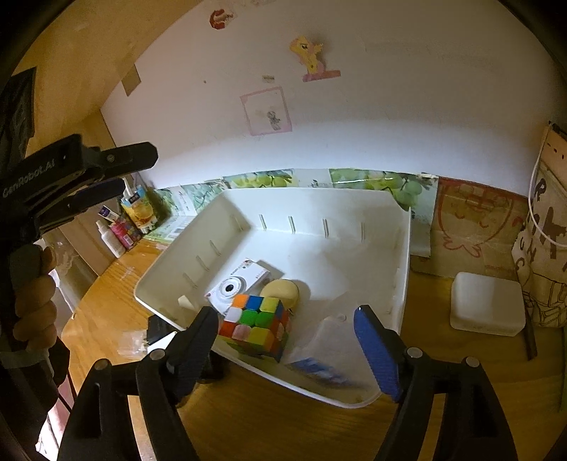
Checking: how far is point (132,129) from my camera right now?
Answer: Maybe 39.9 cm.
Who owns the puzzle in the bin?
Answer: I can't tell who owns it from a photo.
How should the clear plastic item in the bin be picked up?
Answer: Grip it gently, since thin clear plastic could bend or crack if squeezed hard.
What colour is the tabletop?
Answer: The tabletop is a warm orange-brown wood colour.
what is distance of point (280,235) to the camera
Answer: It's roughly 38.1 cm from the lens.
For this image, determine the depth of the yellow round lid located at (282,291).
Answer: 27.6 cm.
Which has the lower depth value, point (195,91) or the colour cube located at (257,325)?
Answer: Going with the colour cube located at (257,325).
